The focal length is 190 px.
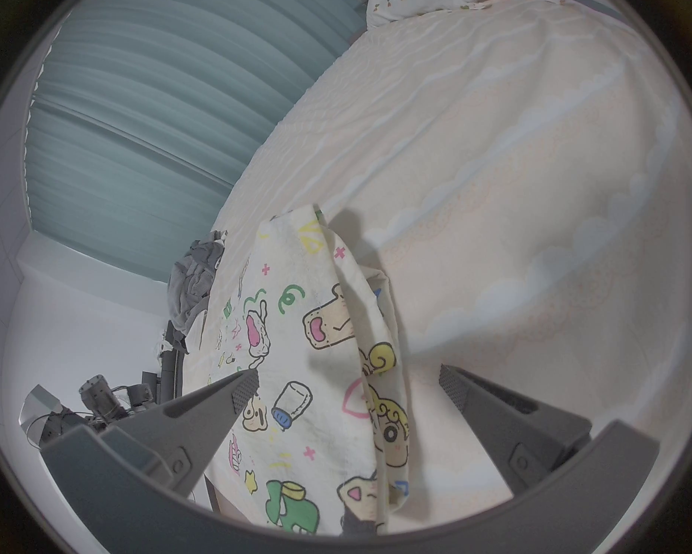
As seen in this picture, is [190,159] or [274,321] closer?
[274,321]

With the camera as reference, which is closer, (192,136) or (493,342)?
(493,342)

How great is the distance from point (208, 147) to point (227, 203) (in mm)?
527

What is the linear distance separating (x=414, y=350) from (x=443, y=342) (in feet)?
0.054

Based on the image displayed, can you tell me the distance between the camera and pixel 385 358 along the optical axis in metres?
0.100

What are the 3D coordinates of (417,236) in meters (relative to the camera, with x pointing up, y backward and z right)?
(0.026, -0.116, 0.045)

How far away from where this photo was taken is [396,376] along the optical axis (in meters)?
0.098

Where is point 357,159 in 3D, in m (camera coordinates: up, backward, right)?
(0.126, -0.186, 0.013)

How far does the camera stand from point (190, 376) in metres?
0.542

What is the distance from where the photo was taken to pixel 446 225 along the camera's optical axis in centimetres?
10.4

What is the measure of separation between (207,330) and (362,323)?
55.2 cm

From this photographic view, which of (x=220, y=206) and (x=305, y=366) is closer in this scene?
(x=305, y=366)

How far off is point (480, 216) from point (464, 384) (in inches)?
3.35

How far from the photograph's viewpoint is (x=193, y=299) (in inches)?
21.11

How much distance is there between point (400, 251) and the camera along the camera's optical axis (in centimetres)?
12.1

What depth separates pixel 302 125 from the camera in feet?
1.361

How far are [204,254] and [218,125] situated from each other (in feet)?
3.476

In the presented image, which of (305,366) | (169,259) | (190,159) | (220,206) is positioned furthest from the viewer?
(169,259)

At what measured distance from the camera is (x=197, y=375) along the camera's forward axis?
46.1 cm

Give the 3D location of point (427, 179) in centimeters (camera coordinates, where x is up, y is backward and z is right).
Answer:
(6.7, -11.9, 5.7)

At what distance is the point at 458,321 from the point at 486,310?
1.5cm

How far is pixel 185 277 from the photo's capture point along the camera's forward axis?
1.805 feet

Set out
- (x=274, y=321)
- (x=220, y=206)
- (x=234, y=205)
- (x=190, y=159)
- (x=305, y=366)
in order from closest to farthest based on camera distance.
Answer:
(x=305, y=366)
(x=274, y=321)
(x=234, y=205)
(x=190, y=159)
(x=220, y=206)
